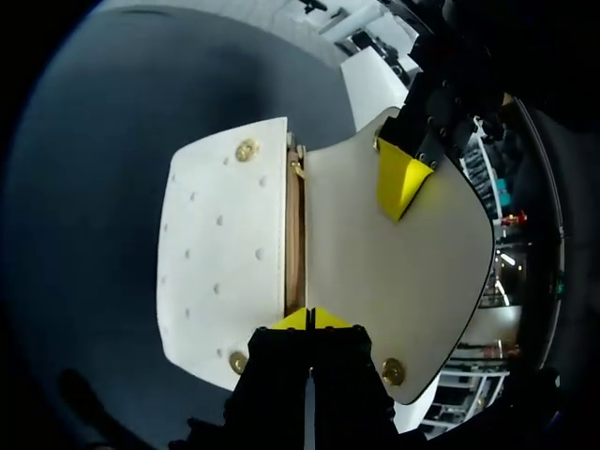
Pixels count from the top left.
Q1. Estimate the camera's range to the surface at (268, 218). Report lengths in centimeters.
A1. 13.3 cm

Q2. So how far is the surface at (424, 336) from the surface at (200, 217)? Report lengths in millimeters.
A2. 181 mm

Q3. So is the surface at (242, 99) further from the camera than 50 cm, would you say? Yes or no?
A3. no

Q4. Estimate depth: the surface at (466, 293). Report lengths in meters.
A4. 0.067 m

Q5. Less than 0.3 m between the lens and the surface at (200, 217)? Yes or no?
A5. yes

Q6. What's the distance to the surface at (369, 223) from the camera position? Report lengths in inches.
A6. 4.9 in

